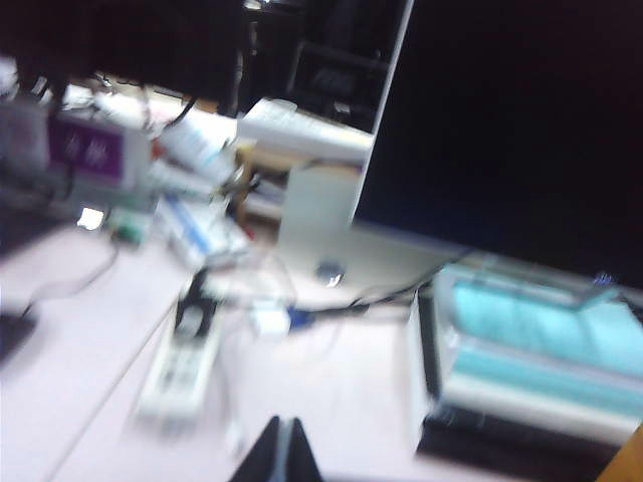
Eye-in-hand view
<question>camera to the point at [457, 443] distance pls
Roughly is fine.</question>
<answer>approx. 45 cm</answer>
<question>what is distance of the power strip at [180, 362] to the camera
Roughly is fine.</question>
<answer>approx. 46 cm</answer>
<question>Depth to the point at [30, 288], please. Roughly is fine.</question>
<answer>approx. 56 cm</answer>
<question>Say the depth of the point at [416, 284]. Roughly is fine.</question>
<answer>approx. 67 cm</answer>
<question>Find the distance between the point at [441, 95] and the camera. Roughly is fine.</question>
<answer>approx. 39 cm</answer>
